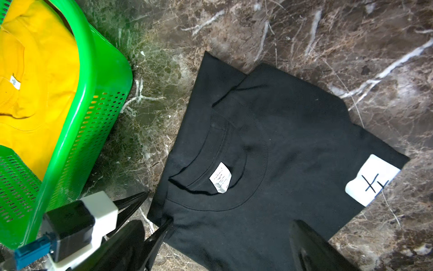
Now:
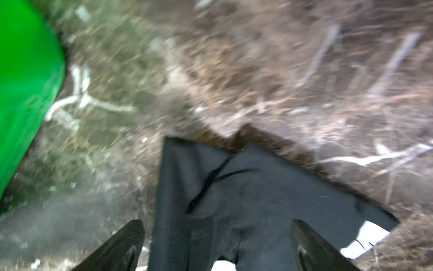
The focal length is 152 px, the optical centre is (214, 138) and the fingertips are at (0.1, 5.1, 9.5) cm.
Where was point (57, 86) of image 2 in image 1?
[128, 91]
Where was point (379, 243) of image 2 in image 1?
[387, 193]
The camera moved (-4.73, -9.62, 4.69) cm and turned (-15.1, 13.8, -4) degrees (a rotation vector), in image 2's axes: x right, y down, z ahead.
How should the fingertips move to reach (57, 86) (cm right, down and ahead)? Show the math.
Match in image 1: (128, 91)
Lens distortion: small
With the camera's turn undone = (128, 91) rotated by (15.1, -13.8, 4) degrees = (57, 15)
Shift in y = 15 - 86 = -71 px
Pixels from centre = 15 - 138 = -123 px
Depth = (focal length * move down - pixels from centre * move ahead) / shift = (152 * (-9.62) - (-123) * 4.69) / (-71) = (-1462.24 - (-576.87)) / (-71) = -885.37 / (-71) = 12.5 cm
Right of the camera ~ -12.9 cm
Down from the camera ~ -4.0 cm
From the fingertips = (right, down, depth) - fingertips = (-12.9, -4.0, 12.5) - (0.1, 5.1, 9.5) = (-13.0, -9.1, 3.0) cm
Between the fingers? no
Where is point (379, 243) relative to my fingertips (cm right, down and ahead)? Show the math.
Match in image 1: (387, 193)
Lens distortion: small
With the camera's turn undone = (387, 193) rotated by (15.1, -13.8, 4) degrees = (312, 152)
Shift in y = 152 - 243 = -91 px
Pixels from centre = 152 - 138 = 14 px
Depth = (focal length * move down - pixels from centre * move ahead) / shift = (152 * (-9.62) - 14 * 4.69) / (-91) = (-1462.24 - 65.66) / (-91) = -1527.9 / (-91) = 16.8 cm
Right of the camera ~ 18.4 cm
Down from the camera ~ 10.8 cm
From the fingertips = (right, down, depth) - fingertips = (18.4, 10.8, 16.8) - (0.1, 5.1, 9.5) = (18.3, 5.7, 7.3) cm
Between the fingers? no
